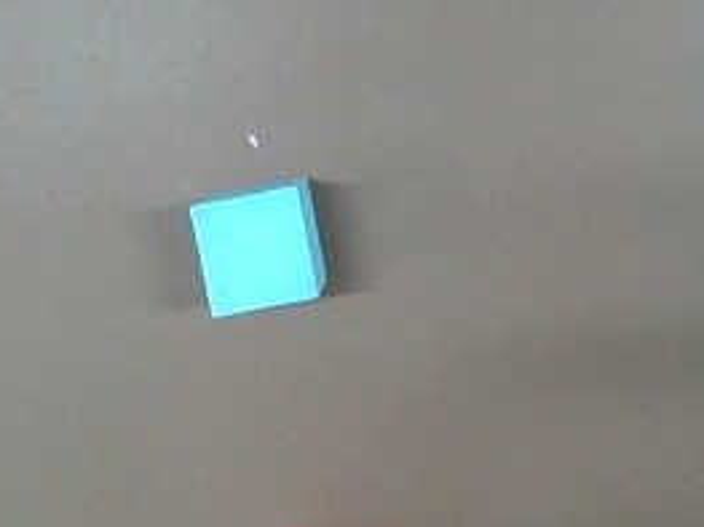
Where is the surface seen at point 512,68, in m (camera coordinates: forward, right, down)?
(0.589, 0.091, -0.111)

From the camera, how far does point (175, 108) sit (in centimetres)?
59.8

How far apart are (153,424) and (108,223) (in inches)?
4.90

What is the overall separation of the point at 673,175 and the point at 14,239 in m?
0.386

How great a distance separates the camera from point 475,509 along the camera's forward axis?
0.634m

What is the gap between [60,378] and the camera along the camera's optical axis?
2.059 ft

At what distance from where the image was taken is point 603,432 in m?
0.623

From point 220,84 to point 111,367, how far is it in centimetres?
18.2

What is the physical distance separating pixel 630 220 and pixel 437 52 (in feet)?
0.487

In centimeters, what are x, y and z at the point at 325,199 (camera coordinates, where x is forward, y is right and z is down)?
(60.4, -1.5, -3.7)

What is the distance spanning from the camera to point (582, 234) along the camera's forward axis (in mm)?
603

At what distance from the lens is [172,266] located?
2.014ft

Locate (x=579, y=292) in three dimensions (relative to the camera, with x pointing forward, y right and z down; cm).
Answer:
(60.9, 13.4, 1.7)

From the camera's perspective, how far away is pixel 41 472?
0.638 meters

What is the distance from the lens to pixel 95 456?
0.635 meters

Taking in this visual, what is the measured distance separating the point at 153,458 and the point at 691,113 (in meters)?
0.379

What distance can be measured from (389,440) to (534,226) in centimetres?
15.5

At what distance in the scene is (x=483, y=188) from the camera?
601 millimetres
